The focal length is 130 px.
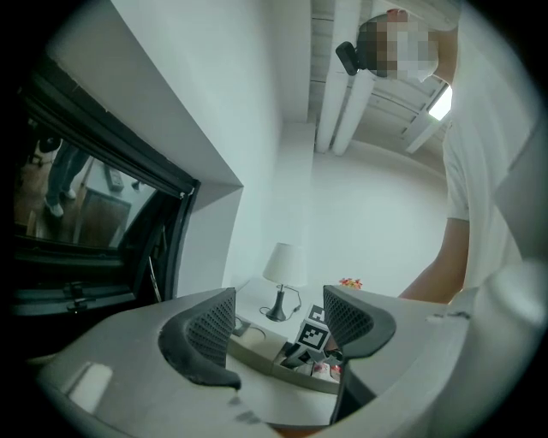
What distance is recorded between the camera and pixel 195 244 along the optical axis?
0.610 meters

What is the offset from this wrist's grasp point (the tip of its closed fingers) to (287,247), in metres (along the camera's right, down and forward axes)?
(0.045, 0.063, 0.440)

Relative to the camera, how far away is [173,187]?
0.510 m

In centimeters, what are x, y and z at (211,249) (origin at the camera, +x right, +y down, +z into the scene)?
(-31.6, 14.1, 59.5)

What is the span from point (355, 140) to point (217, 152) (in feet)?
5.772

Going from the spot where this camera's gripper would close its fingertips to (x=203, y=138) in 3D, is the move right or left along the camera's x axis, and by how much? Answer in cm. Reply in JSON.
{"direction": "left", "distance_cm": 21.9}

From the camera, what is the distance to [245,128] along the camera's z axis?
1.711ft

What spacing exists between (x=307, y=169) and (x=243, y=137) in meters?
0.909

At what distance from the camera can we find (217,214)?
0.626m

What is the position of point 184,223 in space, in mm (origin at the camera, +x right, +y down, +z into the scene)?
(-480, 15, 606)

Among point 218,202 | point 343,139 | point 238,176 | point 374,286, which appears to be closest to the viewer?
point 238,176

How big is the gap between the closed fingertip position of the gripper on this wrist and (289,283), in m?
0.427

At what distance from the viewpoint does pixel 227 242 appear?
59.1 cm

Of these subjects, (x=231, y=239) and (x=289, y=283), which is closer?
(x=289, y=283)

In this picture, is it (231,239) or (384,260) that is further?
(384,260)

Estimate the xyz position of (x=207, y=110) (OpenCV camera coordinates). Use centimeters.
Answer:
(-19.1, -31.4, 27.6)

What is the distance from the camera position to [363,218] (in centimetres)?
125.4

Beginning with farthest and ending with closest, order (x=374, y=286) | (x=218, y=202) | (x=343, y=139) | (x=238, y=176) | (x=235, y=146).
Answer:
(x=343, y=139) → (x=374, y=286) → (x=218, y=202) → (x=238, y=176) → (x=235, y=146)

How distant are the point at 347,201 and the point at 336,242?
47.7 cm

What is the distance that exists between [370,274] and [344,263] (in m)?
0.332

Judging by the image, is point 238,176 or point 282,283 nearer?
point 282,283

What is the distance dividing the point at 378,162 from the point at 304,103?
3.922 ft

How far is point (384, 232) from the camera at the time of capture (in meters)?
1.188

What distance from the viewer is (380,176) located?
1.311 m

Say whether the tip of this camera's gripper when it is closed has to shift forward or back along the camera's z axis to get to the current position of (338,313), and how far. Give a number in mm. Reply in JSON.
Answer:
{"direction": "back", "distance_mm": 25}

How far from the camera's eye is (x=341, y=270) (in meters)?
1.181

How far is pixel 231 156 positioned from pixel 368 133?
6.371 feet
